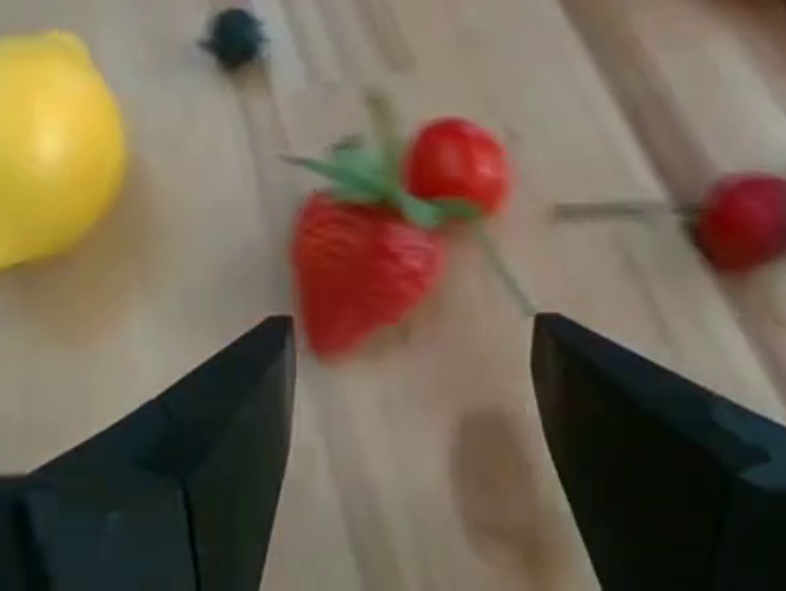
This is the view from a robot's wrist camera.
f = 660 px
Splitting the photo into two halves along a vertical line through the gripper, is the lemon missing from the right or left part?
right
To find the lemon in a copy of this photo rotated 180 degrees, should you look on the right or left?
right
